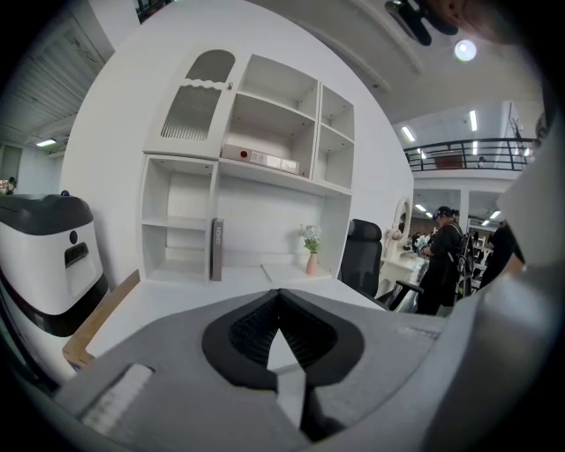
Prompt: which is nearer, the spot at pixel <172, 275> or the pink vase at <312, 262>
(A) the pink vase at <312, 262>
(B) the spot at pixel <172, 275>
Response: (B) the spot at pixel <172, 275>

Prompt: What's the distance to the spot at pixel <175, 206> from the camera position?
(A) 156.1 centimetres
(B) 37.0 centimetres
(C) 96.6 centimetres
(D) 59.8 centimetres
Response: (D) 59.8 centimetres

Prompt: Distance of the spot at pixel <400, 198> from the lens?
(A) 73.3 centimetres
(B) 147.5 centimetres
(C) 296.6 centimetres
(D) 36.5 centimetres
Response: (B) 147.5 centimetres

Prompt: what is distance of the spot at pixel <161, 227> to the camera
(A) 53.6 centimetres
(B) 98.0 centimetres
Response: (A) 53.6 centimetres

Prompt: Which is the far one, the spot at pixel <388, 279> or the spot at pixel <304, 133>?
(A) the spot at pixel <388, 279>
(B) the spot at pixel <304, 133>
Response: (A) the spot at pixel <388, 279>

